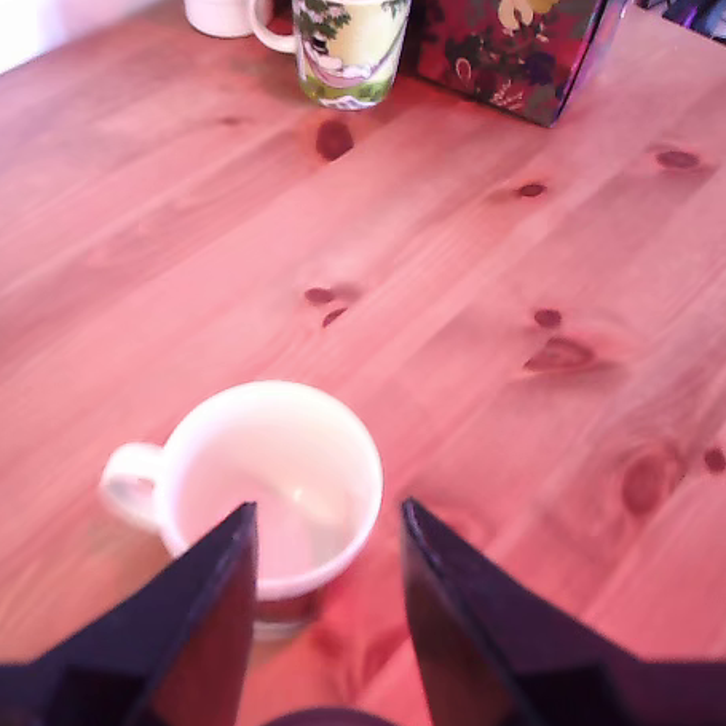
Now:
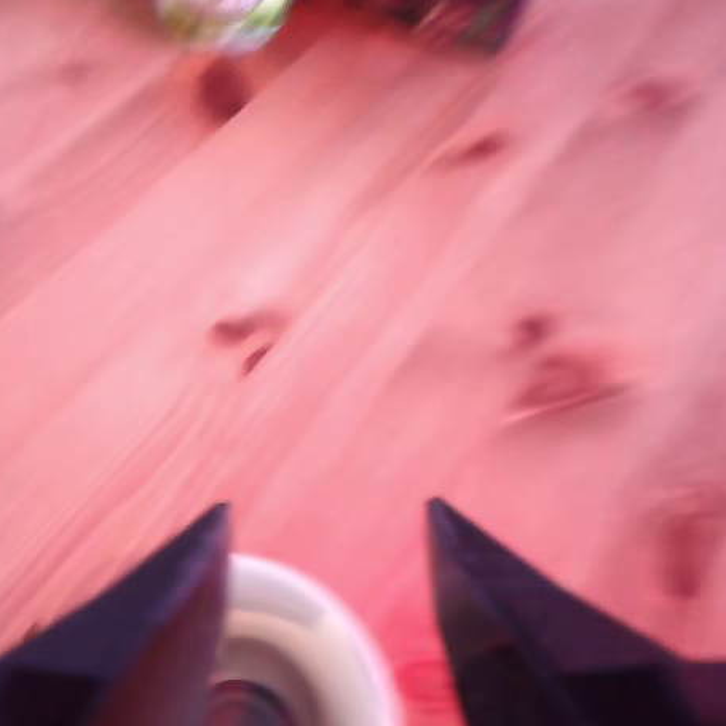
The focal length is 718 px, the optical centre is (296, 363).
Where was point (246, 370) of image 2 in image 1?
[326, 322]
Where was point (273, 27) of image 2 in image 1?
[379, 97]
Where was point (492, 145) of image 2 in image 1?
[536, 188]
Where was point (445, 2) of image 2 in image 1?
[511, 84]
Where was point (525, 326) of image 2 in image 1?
[544, 314]
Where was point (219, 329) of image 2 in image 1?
[310, 294]
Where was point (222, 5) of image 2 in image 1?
[341, 79]
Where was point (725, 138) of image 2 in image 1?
out of view
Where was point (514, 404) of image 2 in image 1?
[527, 365]
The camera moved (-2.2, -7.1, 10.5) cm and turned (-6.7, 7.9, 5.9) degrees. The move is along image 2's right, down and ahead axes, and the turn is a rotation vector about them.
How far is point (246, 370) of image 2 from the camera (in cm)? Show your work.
Same point in image 1: (326, 322)
Lens distortion: small
With the camera's turn undone = (326, 322) rotated by (6.7, -7.9, -5.9) degrees = (218, 239)
Shift in y = 239 - 370 = -131 px
Pixels from centre = 239 - 363 = -124 px
Depth = (focal length * move down - pixels from centre * move ahead) / shift = (718 * (-7.1) - (-124) * 10.5) / (-131) = (-5097.8 - (-1302)) / (-131) = -3795.8 / (-131) = 29.0 cm
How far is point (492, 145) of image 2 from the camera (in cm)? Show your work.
Same point in image 1: (536, 188)
Lens distortion: small
With the camera's turn undone = (536, 188) rotated by (6.7, -7.9, -5.9) degrees = (414, 85)
Shift in x = 414 - 492 = -78 px
Pixels from centre = 414 - 296 = 118 px
Depth = (focal length * move right - pixels from centre * move ahead) / shift = (718 * (-2.2) - 118 * 10.5) / (-78) = (-1579.6 - 1239) / (-78) = -2818.6 / (-78) = 36.1 cm
